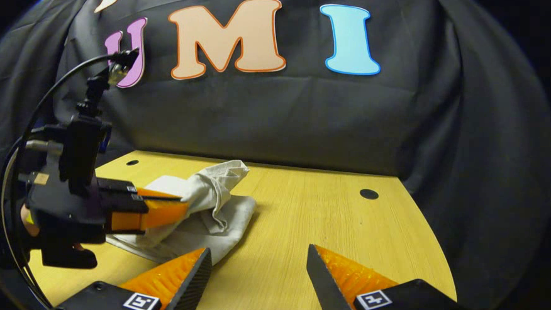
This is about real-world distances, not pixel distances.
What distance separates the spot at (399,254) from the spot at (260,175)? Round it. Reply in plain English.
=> In the real scene, the spot at (399,254) and the spot at (260,175) are separated by 44 cm, point to point.
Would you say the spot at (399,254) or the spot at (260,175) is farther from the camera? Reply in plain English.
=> Between the spot at (399,254) and the spot at (260,175), the more distant from the lens is the spot at (260,175).
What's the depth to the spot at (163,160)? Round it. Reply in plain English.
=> The distance from the camera to the spot at (163,160) is 70 cm.
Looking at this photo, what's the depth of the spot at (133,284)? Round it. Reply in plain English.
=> From the look of it, the spot at (133,284) is 7 cm from the camera.
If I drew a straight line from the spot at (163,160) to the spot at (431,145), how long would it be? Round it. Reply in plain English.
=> In the real scene, the spot at (163,160) and the spot at (431,145) are separated by 96 cm, point to point.
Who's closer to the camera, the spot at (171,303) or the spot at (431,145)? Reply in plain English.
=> Looking at the spot at (171,303) and the spot at (431,145), the camera sits closer to the spot at (171,303).
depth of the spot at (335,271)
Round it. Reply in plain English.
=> The spot at (335,271) sits 10 cm from the camera.
